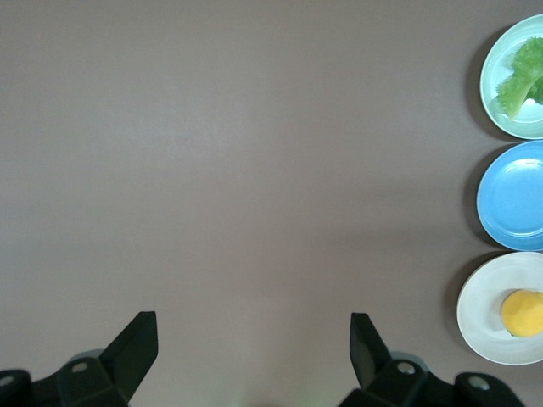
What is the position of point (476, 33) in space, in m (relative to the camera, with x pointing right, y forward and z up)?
(0.347, 0.559, 0.298)

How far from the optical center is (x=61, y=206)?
0.64 metres

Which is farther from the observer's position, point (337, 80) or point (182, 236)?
point (182, 236)

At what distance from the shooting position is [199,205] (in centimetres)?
62.9

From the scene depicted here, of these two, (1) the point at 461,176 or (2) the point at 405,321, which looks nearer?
(1) the point at 461,176

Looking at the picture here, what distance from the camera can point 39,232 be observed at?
65.4 centimetres

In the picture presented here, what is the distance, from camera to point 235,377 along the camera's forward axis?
68.4cm

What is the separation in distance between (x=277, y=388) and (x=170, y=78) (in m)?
0.65

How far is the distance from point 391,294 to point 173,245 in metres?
0.44

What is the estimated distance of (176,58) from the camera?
0.59 m

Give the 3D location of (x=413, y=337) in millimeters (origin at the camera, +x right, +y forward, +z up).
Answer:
(277, 650, -259)

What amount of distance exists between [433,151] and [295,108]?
26.2cm

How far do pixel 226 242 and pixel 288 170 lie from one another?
0.18m

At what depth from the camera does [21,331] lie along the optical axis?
2.266ft

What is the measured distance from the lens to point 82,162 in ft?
2.06

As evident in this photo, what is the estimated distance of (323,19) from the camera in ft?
1.86

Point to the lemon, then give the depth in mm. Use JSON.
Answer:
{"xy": [523, 311], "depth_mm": 578}
